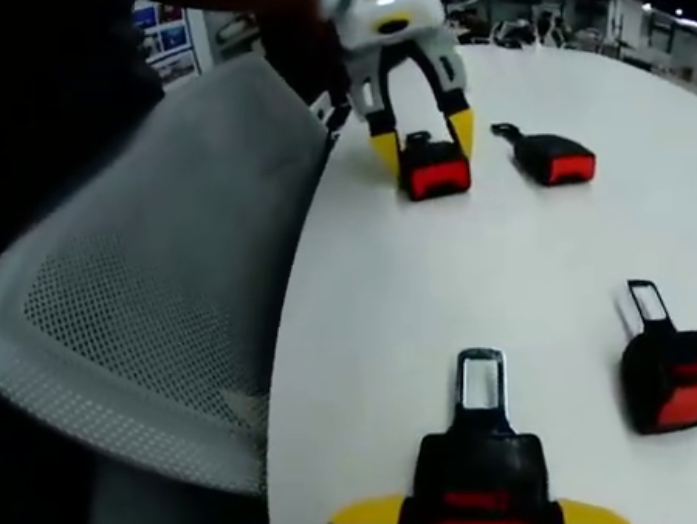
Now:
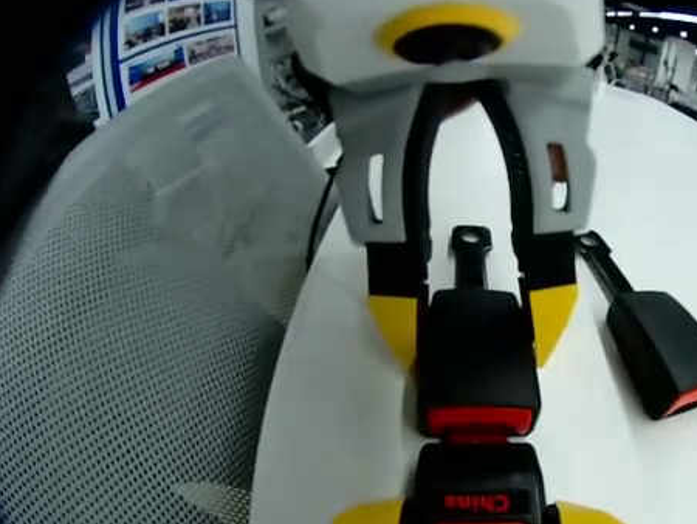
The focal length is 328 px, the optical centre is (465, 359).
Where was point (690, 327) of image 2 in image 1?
[563, 141]
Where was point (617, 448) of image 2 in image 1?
[525, 197]
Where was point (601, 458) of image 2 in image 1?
[515, 201]
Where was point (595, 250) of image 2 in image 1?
[509, 130]
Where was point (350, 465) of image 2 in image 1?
[363, 223]
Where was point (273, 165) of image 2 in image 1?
[291, 116]
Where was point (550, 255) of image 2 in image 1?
[454, 99]
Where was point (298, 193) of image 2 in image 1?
[308, 134]
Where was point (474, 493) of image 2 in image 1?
moved
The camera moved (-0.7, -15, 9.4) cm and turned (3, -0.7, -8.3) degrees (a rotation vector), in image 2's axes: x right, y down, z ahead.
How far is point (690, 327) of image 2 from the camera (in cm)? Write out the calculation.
Same point in image 1: (563, 141)
Lens distortion: too large to triangulate
Depth ~ 15.1 cm
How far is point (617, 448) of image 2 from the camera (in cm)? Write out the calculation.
Same point in image 1: (525, 197)
Lens distortion: too large to triangulate
Depth ~ 14.4 cm
